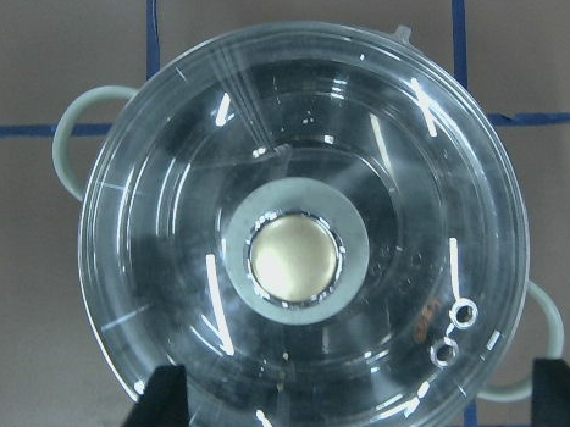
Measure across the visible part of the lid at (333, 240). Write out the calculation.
Physical span ≈ 24.0 cm
Opposite edges: (79, 240), (526, 240)
Apparent span = 526 - 79 = 447 px
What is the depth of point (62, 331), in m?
0.438
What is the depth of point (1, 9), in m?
0.448
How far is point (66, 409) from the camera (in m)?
0.436
